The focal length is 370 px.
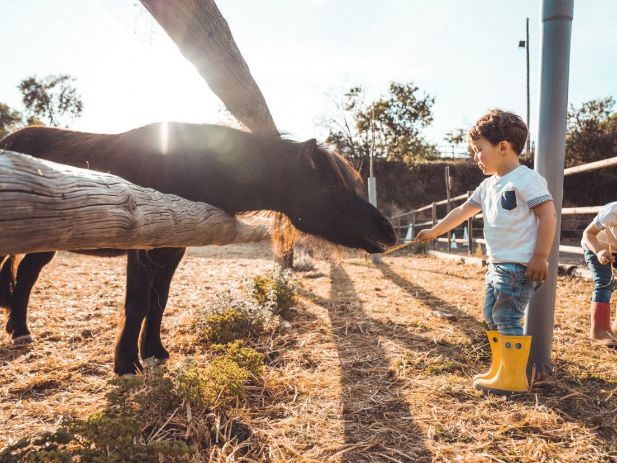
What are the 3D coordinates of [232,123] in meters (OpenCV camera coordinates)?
(-0.64, -0.90, 3.07)

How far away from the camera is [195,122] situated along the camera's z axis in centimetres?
292

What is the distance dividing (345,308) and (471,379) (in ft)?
7.49

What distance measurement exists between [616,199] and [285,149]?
23600 mm

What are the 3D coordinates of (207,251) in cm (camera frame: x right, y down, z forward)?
(-350, 71, 1280)

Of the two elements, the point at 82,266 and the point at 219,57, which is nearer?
the point at 219,57

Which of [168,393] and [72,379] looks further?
[72,379]

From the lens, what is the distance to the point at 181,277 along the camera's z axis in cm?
711

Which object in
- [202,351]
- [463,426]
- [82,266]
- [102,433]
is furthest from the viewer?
[82,266]

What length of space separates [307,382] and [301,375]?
14 cm

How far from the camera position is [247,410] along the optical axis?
1954 millimetres

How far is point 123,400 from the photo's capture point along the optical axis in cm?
164

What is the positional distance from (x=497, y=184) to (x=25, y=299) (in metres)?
4.10

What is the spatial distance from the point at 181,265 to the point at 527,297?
8084 millimetres

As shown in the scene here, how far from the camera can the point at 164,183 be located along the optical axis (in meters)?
2.54

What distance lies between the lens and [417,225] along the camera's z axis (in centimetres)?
1345

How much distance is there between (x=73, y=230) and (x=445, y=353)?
2645 millimetres

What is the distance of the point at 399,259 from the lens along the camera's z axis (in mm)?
10444

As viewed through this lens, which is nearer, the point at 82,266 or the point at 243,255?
the point at 82,266

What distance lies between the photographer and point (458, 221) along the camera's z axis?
270cm

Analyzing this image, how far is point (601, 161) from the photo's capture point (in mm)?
4709

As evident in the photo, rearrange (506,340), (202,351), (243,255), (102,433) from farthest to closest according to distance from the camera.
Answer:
(243,255), (202,351), (506,340), (102,433)

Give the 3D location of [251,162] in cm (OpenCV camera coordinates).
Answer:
(-42, -51, 272)
